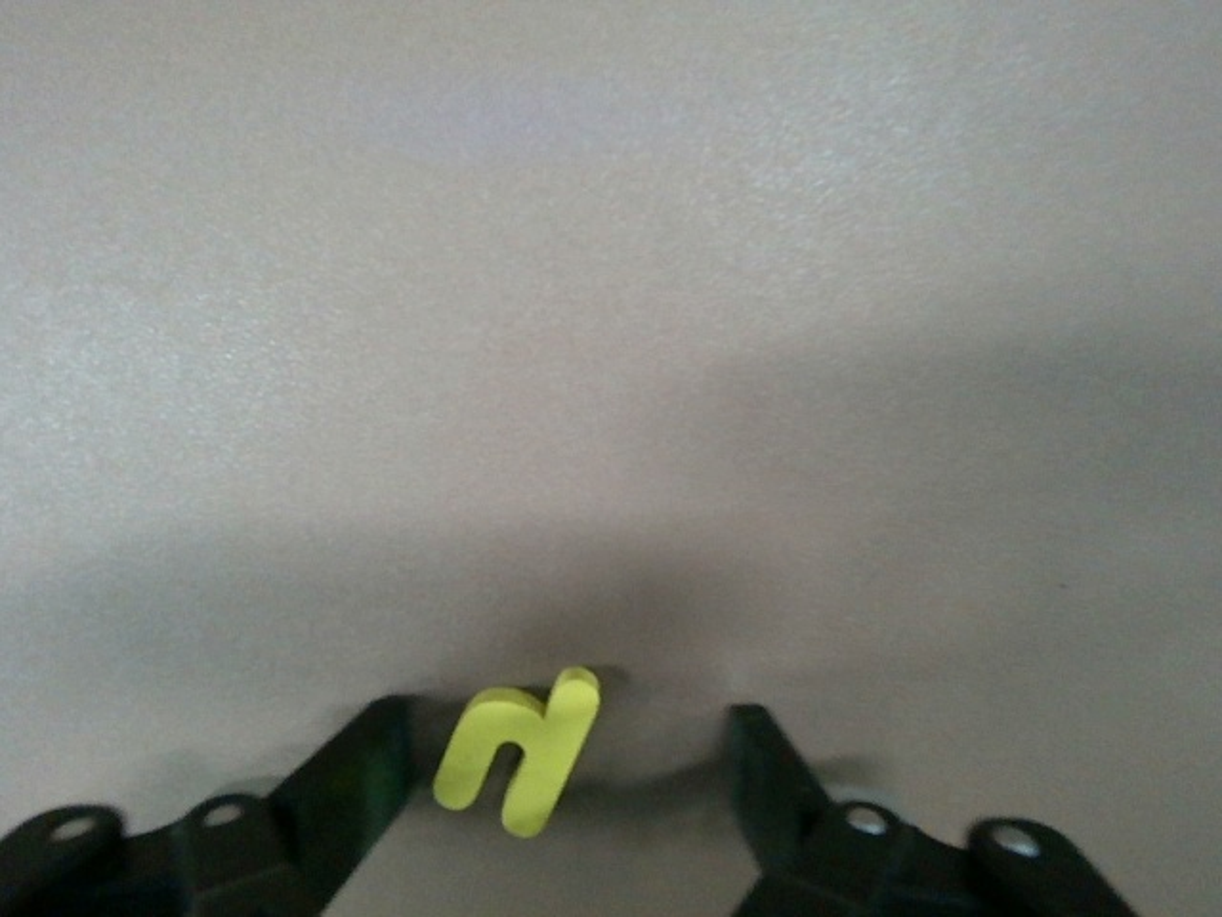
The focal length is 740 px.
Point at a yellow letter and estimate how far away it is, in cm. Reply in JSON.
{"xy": [548, 734], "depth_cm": 13.6}
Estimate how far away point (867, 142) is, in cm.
13.1
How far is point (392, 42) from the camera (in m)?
0.130
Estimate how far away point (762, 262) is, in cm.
13.4
